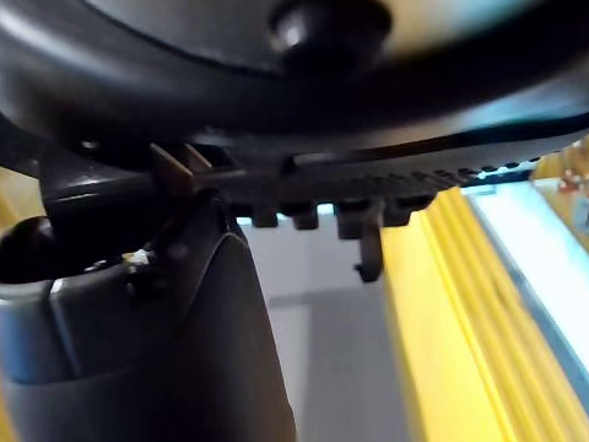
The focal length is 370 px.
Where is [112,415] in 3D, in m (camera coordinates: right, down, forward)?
(-0.029, 0.031, 0.056)

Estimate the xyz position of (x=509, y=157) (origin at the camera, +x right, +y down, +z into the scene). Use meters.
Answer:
(0.043, -0.013, 0.078)

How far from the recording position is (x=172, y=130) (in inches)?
2.45

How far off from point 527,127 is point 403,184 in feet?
0.087

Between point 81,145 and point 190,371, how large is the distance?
0.045 m

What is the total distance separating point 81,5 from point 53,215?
3.8cm

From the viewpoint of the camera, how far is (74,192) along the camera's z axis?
2.80 inches

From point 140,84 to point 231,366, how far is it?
0.050 m

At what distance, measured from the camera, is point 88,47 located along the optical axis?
2.13 inches

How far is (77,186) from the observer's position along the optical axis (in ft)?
0.233

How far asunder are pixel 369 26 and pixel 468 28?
14 millimetres

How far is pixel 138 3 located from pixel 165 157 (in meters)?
0.027

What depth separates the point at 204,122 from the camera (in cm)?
6.1

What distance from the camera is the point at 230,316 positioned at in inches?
2.77

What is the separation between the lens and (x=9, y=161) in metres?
0.086

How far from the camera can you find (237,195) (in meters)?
0.092

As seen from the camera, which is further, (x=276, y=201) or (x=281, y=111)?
(x=276, y=201)

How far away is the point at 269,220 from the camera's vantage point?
0.373 feet

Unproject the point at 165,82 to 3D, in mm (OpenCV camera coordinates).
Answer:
(-19, -20, 57)

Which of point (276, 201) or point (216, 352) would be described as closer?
point (216, 352)
